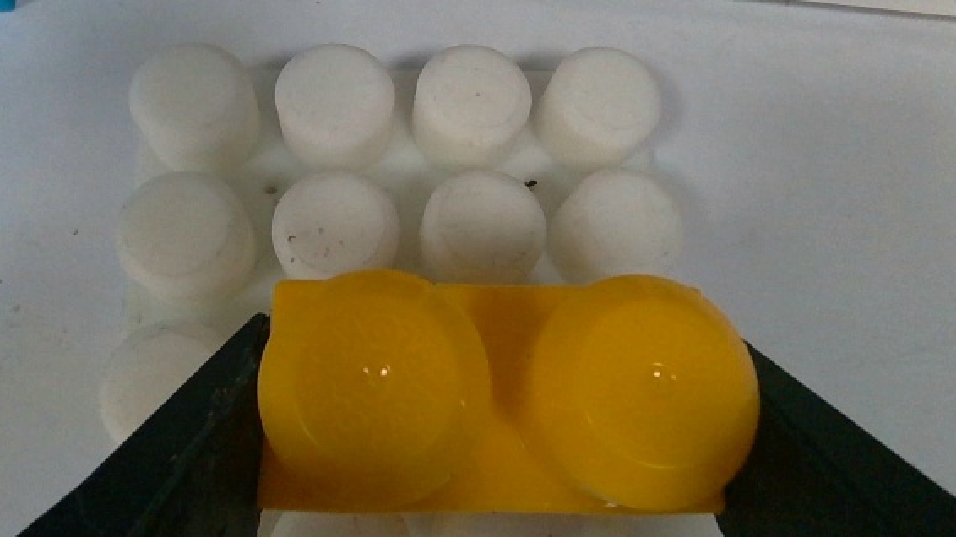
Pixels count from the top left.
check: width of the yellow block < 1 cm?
no
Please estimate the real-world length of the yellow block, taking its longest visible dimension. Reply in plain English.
The real-world length of the yellow block comes to approximately 5.6 cm.
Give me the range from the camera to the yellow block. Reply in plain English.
The yellow block has a depth from the camera of 7.2 cm.
